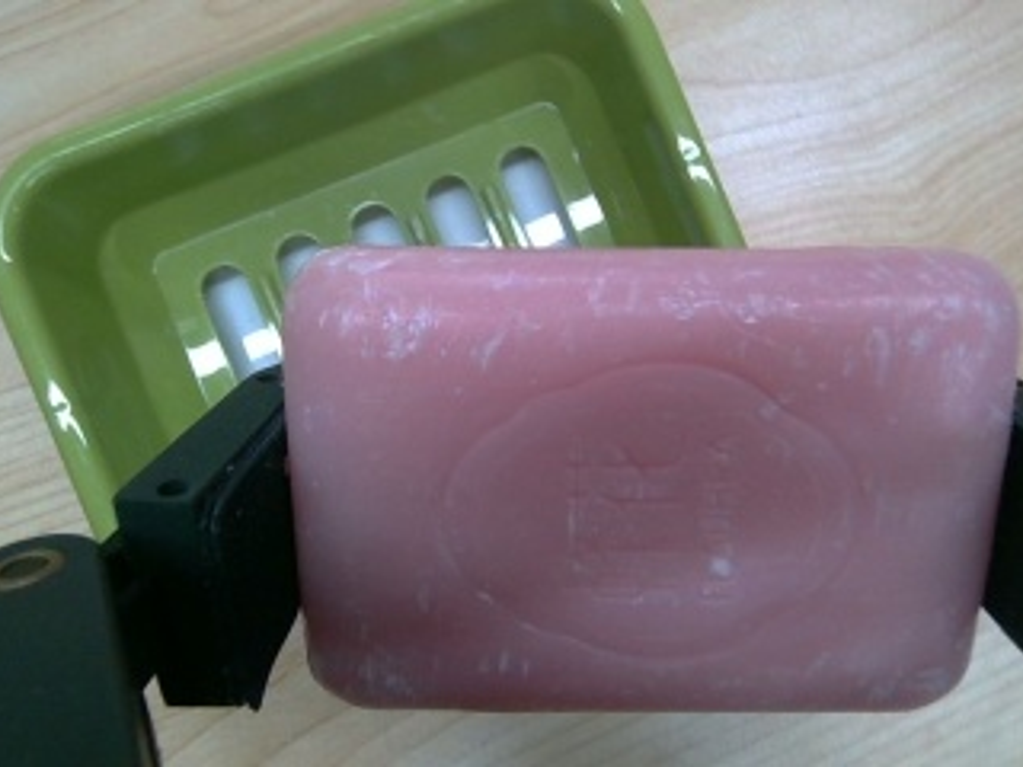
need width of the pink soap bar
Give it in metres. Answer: 0.049 metres
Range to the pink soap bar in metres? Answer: 0.069 metres
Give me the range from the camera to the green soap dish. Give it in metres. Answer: 0.142 metres
